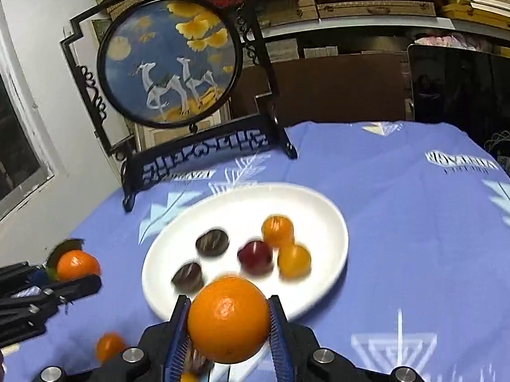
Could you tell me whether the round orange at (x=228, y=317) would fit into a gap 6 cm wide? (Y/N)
Y
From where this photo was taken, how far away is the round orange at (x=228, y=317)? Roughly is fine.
Depth: 10 cm.
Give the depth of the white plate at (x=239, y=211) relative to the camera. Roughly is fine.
The camera is 42 cm from the white plate at (x=239, y=211).
